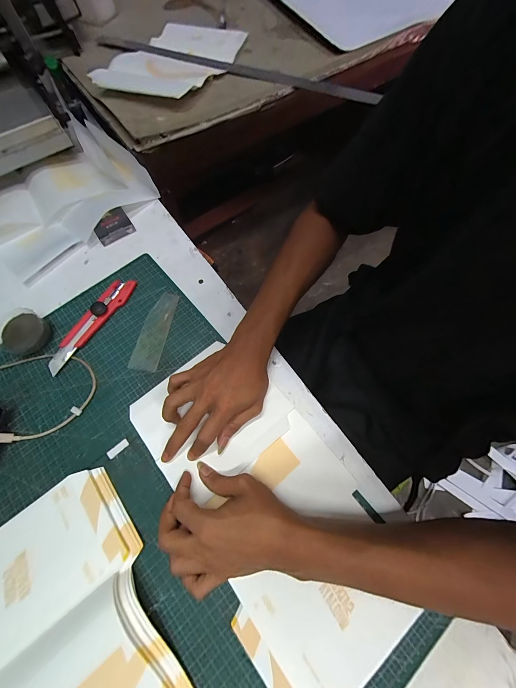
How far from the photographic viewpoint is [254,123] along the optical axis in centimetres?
49.5

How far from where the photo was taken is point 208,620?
0.284 metres

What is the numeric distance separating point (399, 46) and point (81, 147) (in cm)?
68.1

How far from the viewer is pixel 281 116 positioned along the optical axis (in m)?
0.518

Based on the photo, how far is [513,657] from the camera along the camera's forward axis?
11.11 inches

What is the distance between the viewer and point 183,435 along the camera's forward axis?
31.5 centimetres

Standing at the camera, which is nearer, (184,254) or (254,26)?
(184,254)

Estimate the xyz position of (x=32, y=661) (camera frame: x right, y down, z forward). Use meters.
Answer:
(-0.212, 0.295, 0.254)

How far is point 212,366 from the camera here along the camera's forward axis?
33.4 cm

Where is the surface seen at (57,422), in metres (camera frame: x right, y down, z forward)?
(-0.267, 0.103, 0.349)

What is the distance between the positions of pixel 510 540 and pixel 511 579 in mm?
40

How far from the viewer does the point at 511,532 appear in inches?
10.81

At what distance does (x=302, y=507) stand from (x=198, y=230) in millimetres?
950

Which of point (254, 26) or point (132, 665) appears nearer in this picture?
point (132, 665)

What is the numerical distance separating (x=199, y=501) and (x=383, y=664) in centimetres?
22.8

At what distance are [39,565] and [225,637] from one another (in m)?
0.206

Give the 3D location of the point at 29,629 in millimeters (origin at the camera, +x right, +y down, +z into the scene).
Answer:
(-222, 276, 262)

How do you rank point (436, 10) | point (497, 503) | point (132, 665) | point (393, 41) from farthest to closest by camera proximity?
point (436, 10)
point (497, 503)
point (393, 41)
point (132, 665)

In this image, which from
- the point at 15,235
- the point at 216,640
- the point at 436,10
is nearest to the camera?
the point at 216,640

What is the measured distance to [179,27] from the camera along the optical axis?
1.836 ft

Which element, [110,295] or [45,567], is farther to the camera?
[110,295]

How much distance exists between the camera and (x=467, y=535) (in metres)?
0.271

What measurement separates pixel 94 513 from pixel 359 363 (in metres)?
0.408
